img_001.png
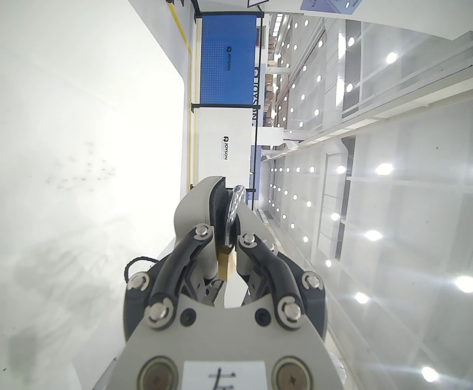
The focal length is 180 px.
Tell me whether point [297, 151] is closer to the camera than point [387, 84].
no

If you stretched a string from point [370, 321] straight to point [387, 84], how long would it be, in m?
8.73 meters

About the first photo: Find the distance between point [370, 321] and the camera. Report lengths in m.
6.54 meters

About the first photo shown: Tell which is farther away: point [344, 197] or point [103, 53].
point [344, 197]

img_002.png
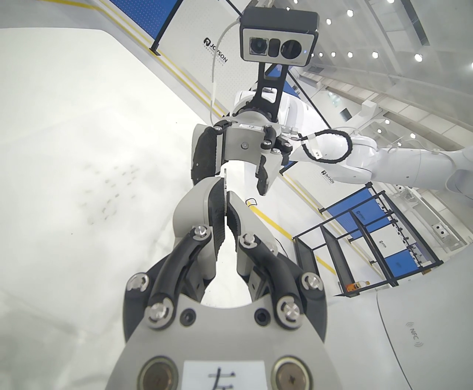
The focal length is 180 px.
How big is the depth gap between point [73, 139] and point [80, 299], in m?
0.08 meters

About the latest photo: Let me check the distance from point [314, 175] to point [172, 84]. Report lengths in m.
3.03 meters

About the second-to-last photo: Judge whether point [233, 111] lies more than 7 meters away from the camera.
no

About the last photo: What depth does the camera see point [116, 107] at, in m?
0.34 meters

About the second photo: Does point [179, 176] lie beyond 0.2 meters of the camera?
yes

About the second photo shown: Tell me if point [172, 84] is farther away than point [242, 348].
yes

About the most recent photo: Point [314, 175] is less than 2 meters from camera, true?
no

